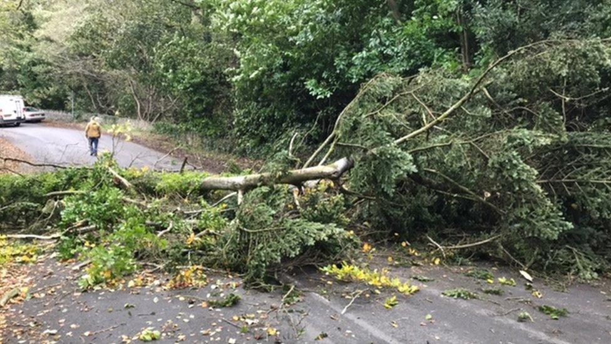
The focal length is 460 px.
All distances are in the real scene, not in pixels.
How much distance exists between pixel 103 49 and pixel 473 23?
1820 centimetres

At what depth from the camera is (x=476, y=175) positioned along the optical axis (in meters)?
5.95

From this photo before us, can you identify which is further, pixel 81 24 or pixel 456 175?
pixel 81 24

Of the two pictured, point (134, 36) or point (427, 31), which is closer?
point (427, 31)

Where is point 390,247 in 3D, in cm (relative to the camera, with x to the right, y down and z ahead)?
(127, 111, 683)

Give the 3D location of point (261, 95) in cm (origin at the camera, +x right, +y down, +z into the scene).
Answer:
(-148, -256, 1548)

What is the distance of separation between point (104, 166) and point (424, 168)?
17.4 ft

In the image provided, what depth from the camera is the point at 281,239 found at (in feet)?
16.5

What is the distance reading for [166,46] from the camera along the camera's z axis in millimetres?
18141

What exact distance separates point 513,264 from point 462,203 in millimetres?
1258

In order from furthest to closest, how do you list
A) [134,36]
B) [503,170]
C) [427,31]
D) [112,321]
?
[134,36]
[427,31]
[503,170]
[112,321]

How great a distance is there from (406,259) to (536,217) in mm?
1717

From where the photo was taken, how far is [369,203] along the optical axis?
729cm

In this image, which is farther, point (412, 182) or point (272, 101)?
point (272, 101)

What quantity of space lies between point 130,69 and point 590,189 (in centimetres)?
2002

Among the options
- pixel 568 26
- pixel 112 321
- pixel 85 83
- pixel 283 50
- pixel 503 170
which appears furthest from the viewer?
pixel 85 83

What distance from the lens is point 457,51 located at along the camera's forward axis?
10.5m

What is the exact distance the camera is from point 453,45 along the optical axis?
10609 mm

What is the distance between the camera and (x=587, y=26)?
7.32 meters

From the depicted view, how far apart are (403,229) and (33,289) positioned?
4864 mm

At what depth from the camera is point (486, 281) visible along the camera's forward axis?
18.1ft

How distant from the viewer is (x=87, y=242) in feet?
20.5

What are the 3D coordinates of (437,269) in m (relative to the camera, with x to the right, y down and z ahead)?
(1.70, 1.25, 5.92)
